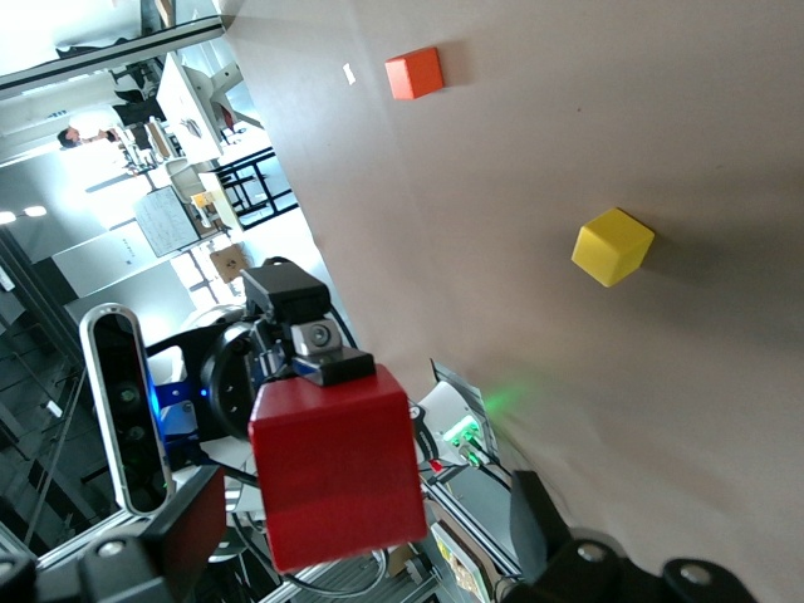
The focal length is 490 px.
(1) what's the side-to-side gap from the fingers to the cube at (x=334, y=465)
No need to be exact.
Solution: 10 millimetres left
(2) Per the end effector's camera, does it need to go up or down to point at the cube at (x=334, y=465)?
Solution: up
